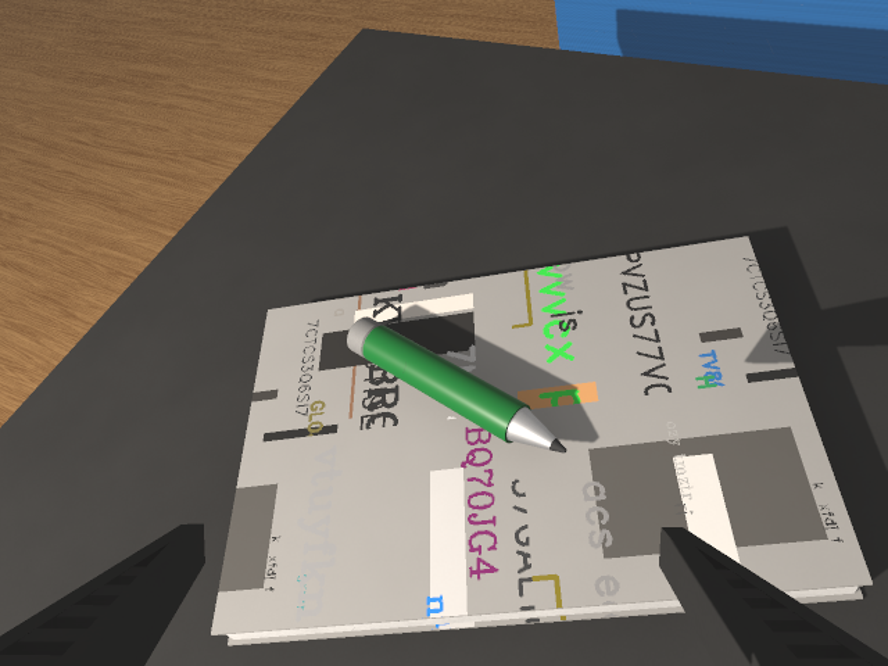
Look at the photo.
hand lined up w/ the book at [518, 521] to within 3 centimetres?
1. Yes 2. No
2
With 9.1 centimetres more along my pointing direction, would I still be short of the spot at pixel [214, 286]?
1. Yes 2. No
1
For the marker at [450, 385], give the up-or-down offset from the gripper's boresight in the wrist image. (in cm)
0.8 centimetres up
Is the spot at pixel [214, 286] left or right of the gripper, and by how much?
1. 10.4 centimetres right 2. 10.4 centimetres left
2
